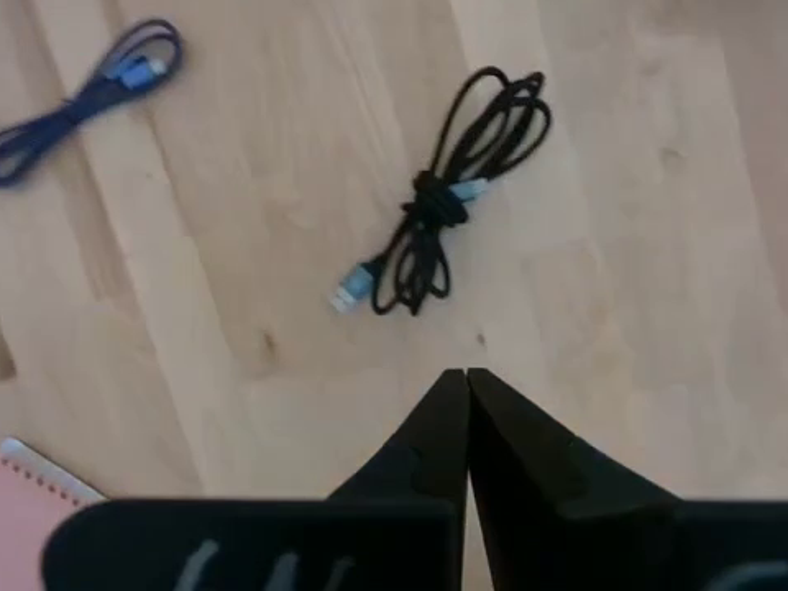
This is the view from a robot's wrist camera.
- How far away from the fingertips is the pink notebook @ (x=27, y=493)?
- 14.4 inches
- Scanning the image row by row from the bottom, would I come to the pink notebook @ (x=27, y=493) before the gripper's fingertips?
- yes
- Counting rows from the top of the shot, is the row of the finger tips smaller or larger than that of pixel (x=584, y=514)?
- smaller
